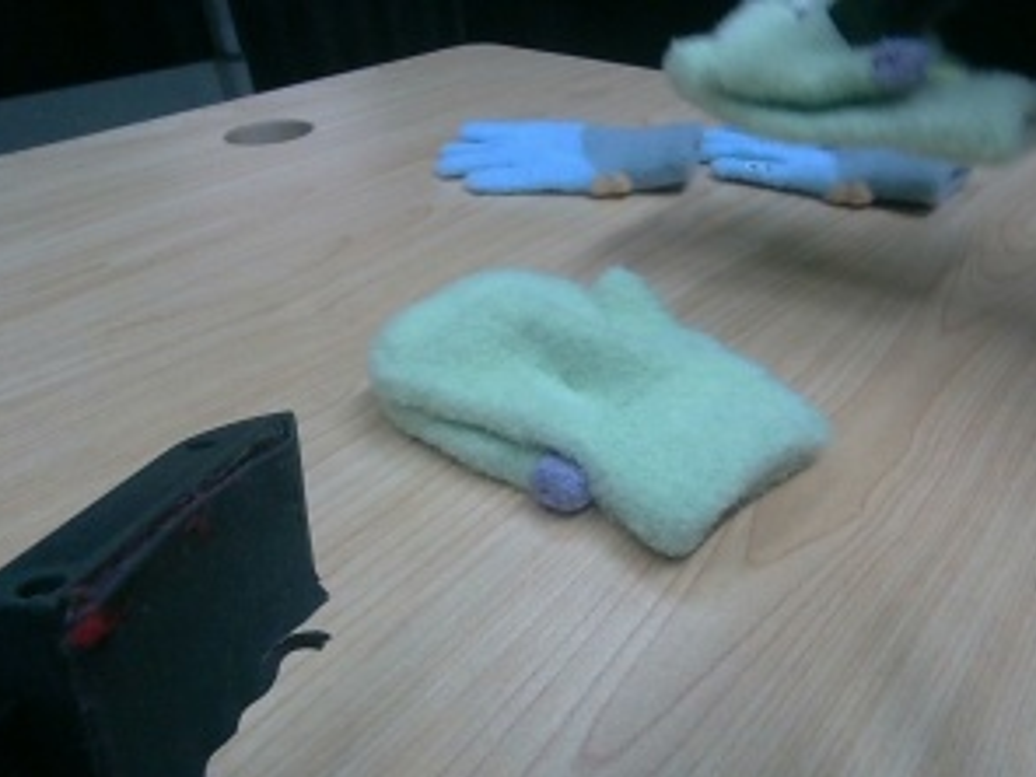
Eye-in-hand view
Query: What gripper opening do I need for the green face mitten at (540,376)? Use cm. No need to be exact.
Result: approx. 11 centimeters
